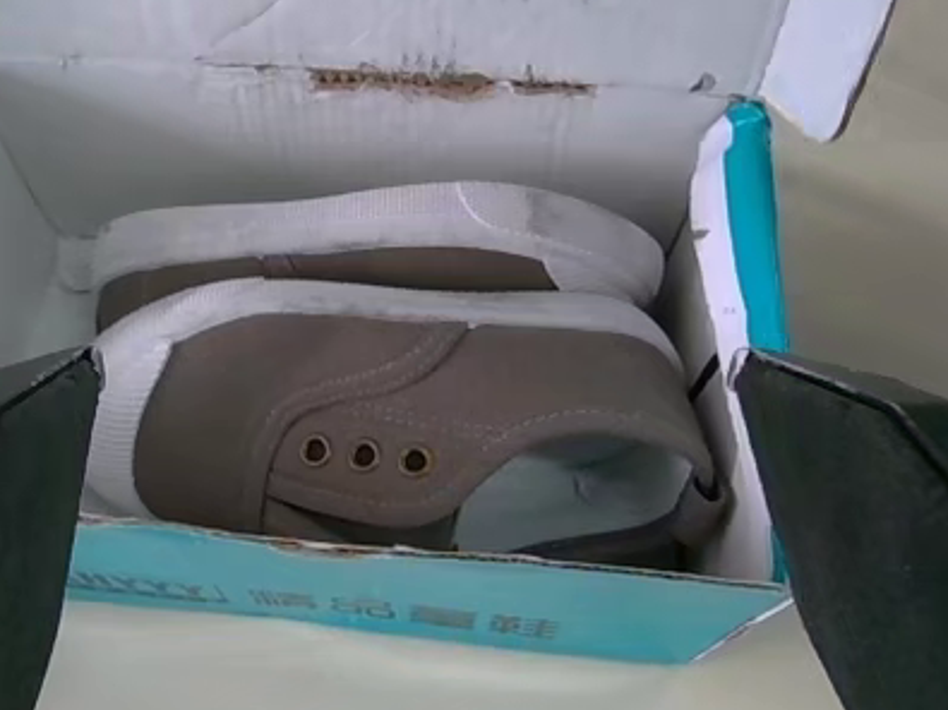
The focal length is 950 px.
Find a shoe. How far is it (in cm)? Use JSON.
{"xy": [452, 236], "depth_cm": 23.4}
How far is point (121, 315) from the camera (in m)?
0.251
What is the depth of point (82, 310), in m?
0.301
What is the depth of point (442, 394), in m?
0.216
